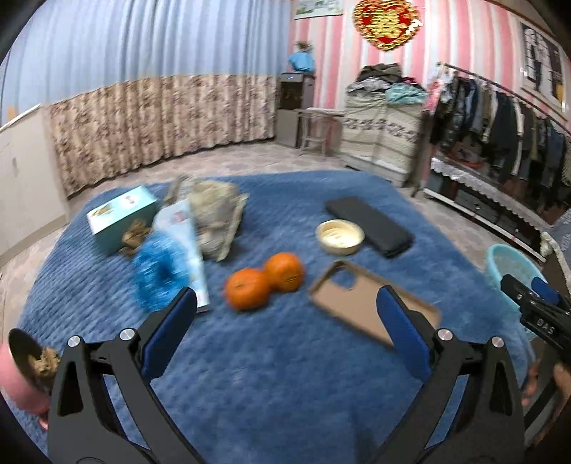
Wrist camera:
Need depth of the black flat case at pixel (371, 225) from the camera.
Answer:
~32.5cm
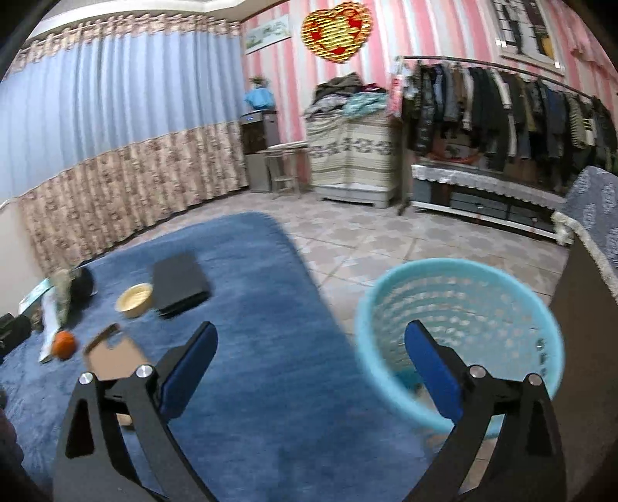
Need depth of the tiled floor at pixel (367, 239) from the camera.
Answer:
~150.9cm
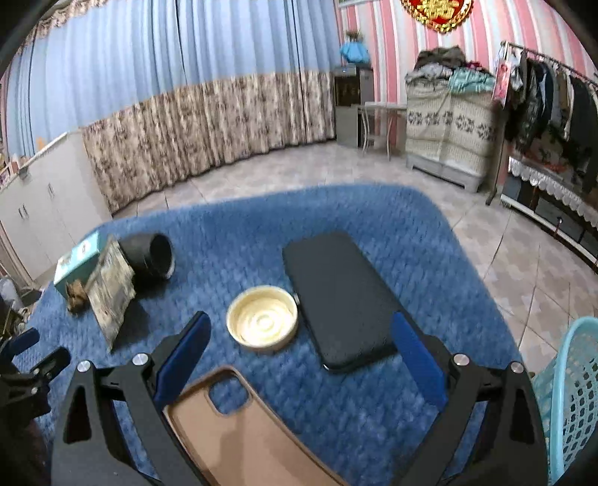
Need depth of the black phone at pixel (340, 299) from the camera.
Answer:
~19.4cm
